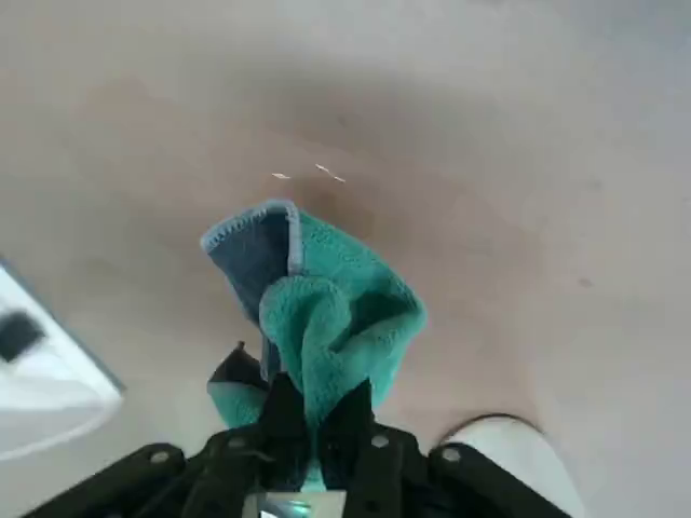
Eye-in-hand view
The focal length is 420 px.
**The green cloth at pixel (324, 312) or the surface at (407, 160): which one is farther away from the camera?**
surface at (407, 160)

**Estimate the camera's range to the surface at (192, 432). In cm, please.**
45.9

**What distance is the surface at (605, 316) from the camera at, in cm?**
37.4

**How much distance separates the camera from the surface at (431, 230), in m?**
0.329

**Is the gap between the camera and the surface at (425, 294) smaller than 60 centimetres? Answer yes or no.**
yes

